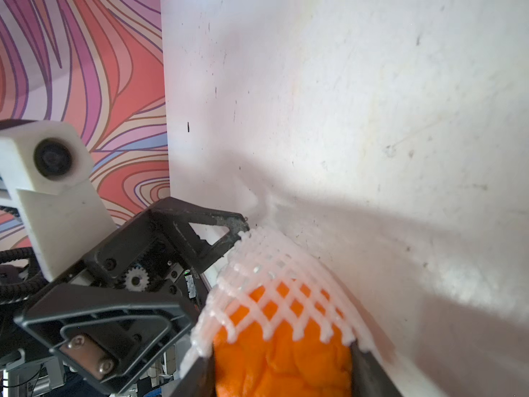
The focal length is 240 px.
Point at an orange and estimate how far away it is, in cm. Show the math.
Position in the image: (281, 379)
Edges: (215, 376), (350, 375)
Apparent size = √((350 − 215)² + (376 − 375)²) = 135 px
Real size ≈ 4.4 cm
Depth = focal length × real size ÷ apparent size = 240 × 4.4 ÷ 135 = 7.8 cm
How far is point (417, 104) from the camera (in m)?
0.085
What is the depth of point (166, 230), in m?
0.194
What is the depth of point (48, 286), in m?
0.138
